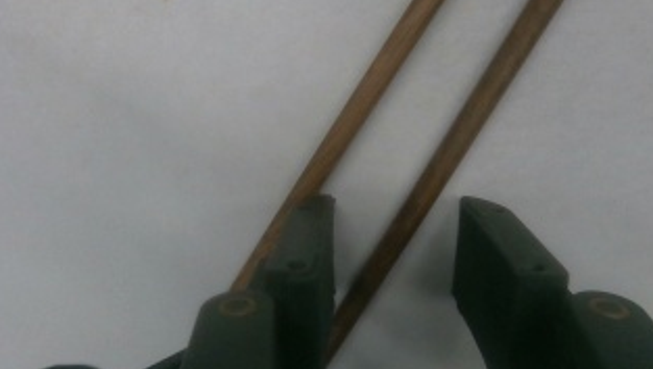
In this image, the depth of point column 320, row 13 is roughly 10.5 cm.
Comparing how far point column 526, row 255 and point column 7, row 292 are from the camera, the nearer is point column 526, row 255.
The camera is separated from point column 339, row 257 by 11.1 cm.
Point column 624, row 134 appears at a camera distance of 10.3 cm.
